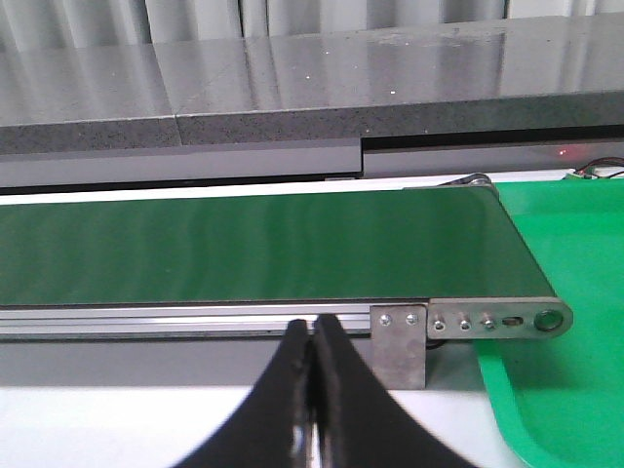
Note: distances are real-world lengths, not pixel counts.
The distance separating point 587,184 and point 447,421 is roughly 30.8 centimeters.
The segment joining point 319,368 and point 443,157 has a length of 54.2 centimeters.
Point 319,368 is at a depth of 8.9 centimeters.
